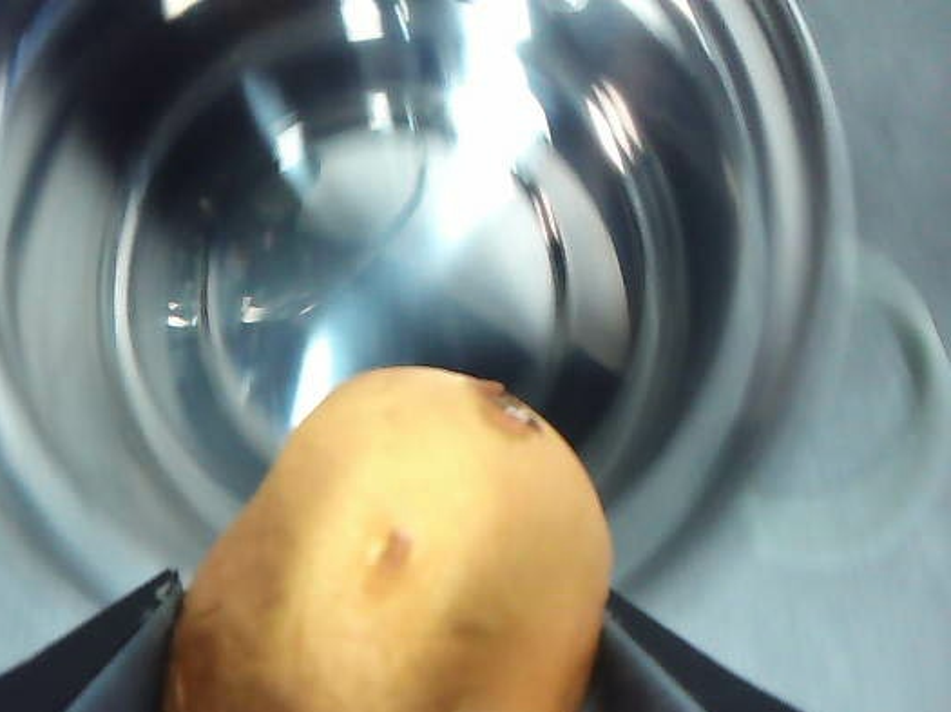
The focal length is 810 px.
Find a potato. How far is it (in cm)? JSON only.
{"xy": [390, 600], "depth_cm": 8.9}
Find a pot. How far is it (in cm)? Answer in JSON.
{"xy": [372, 238], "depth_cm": 30.9}
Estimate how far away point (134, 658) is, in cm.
10.2
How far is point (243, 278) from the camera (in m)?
0.313
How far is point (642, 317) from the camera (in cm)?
29.9
